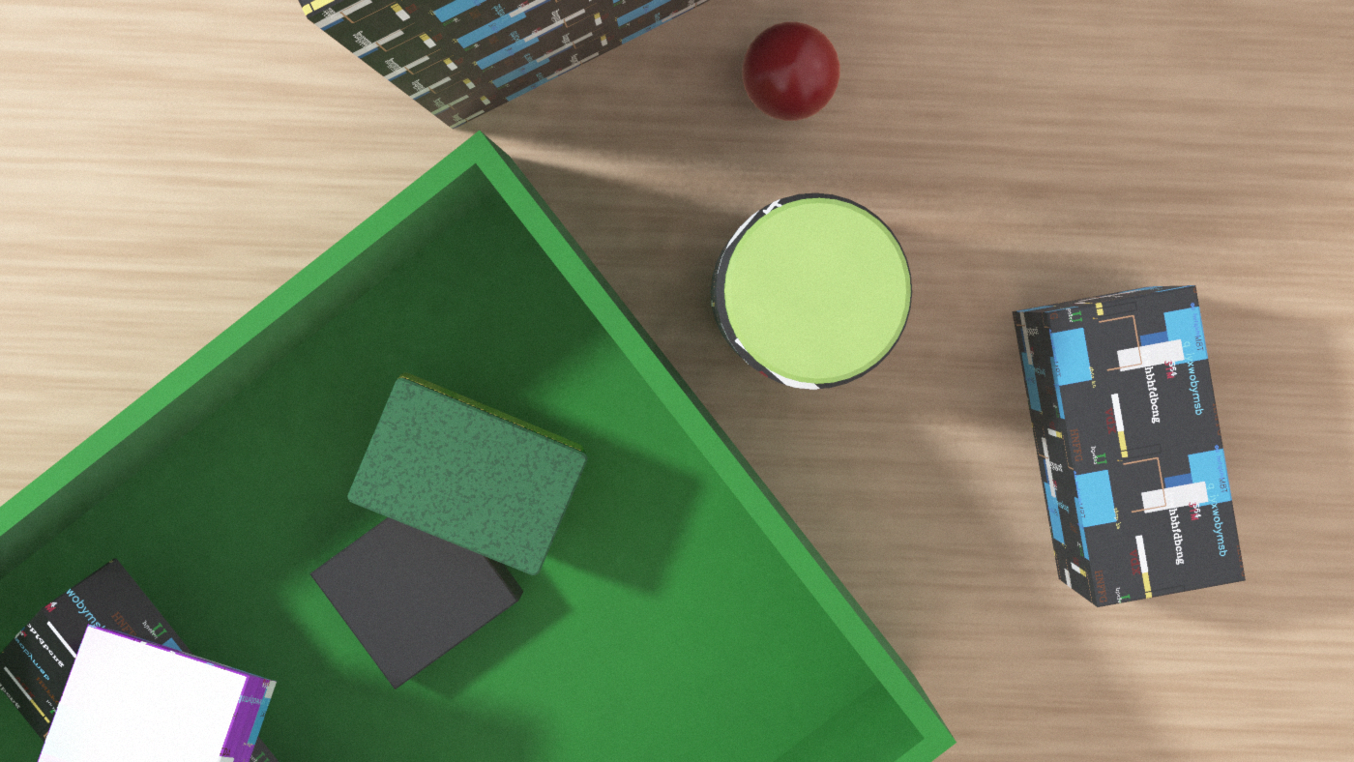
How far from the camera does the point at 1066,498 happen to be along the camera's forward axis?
0.740 metres

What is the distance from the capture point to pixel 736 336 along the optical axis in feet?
2.147

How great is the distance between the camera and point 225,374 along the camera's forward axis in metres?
0.704

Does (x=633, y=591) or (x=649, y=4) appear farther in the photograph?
(x=633, y=591)

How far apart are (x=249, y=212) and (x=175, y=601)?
18.0cm

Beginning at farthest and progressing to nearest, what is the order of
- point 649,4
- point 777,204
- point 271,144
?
1. point 271,144
2. point 649,4
3. point 777,204

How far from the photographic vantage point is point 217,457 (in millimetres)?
786

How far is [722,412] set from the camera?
0.788 meters

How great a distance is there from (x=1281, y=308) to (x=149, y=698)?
0.516 m

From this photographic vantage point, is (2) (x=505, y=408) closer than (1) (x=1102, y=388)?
No

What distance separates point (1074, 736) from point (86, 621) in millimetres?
437

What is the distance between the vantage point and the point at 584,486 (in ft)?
2.580

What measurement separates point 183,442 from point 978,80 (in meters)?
0.395

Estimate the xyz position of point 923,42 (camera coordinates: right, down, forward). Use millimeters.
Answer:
(111, -153, 780)

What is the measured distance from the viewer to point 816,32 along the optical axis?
0.748 m

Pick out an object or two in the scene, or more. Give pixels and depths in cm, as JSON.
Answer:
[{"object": "sponge", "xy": [468, 474], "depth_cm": 72.5}]

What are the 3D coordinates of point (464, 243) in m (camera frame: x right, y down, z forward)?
(-0.096, -0.062, 0.781)

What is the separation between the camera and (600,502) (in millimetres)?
787
